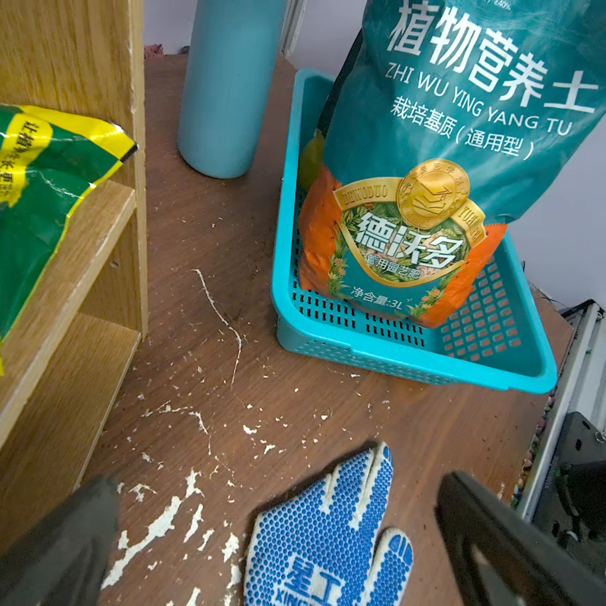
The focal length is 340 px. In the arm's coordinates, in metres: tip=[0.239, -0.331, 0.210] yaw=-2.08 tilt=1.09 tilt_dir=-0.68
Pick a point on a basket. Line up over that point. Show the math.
Basket: pixel (488, 348)
Spot straight below the gripper: (191, 525)
Offset right in the picture ≈ 0.273 m
Offset up in the picture ≈ 0.142 m
Picture right, in the arm's axes = (cos(yaw), sin(yaw)) = (cos(-2.08), sin(-2.08)) = (-0.487, -0.873)
Picture up, in the arm's axes = (-sin(yaw), cos(yaw)) = (0.873, -0.487)
Move = offset right * picture right + offset up * picture up = 0.273 * (-0.487, -0.873) + 0.142 * (0.873, -0.487) = (-0.009, -0.307) m
Target = tip + move = (0.239, -0.331) + (-0.009, -0.307) = (0.230, -0.638) m
Length of the move = sqrt((-0.009)^2 + (-0.307)^2) = 0.307 m
Already lined up (within 0.02 m)? 0.307 >= 0.02, so no
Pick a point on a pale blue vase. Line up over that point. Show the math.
Pale blue vase: pixel (236, 34)
Spot straight below the gripper: (191, 525)
Offset right in the picture ≈ -0.022 m, ignoring height (the point only appears right of the landing spot because of the viewpoint)
Offset up in the picture ≈ 0.352 m
Picture right, in the arm's axes = (cos(yaw), sin(yaw)) = (cos(-2.08), sin(-2.08)) = (-0.487, -0.873)
Picture up, in the arm's axes = (-sin(yaw), cos(yaw)) = (0.873, -0.487)
Move = offset right * picture right + offset up * picture up = -0.022 * (-0.487, -0.873) + 0.352 * (0.873, -0.487) = (0.318, -0.152) m
Target = tip + move = (0.239, -0.331) + (0.318, -0.152) = (0.557, -0.483) m
Length of the move = sqrt(0.318^2 + (-0.152)^2) = 0.352 m
Already lined up (within 0.02 m)? 0.352 >= 0.02, so no
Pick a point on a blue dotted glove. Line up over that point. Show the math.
Blue dotted glove: pixel (313, 564)
Spot straight below the gripper: (191, 525)
Offset right in the picture ≈ 0.093 m
Offset up in the picture ≈ -0.024 m
Picture right, in the arm's axes = (cos(yaw), sin(yaw)) = (cos(-2.08), sin(-2.08)) = (-0.487, -0.873)
Picture up, in the arm's axes = (-sin(yaw), cos(yaw)) = (0.873, -0.487)
Move = offset right * picture right + offset up * picture up = 0.093 * (-0.487, -0.873) + (-0.024) * (0.873, -0.487) = (-0.066, -0.070) m
Target = tip + move = (0.239, -0.331) + (-0.066, -0.070) = (0.173, -0.401) m
Length of the move = sqrt((-0.066)^2 + (-0.070)^2) = 0.096 m
Already lined up (within 0.02 m)? 0.096 >= 0.02, so no
